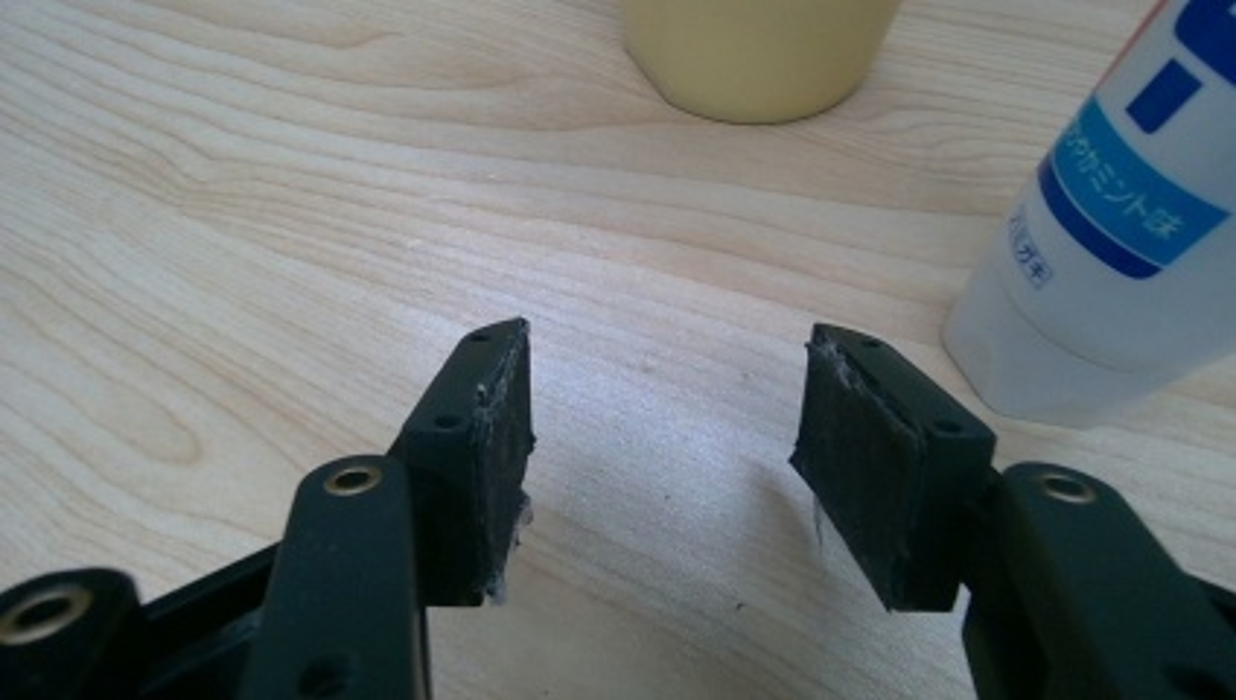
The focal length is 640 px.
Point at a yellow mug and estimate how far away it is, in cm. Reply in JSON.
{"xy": [753, 62], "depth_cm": 15.2}
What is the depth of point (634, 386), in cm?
13.0
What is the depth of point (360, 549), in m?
0.06
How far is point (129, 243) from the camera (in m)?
0.15
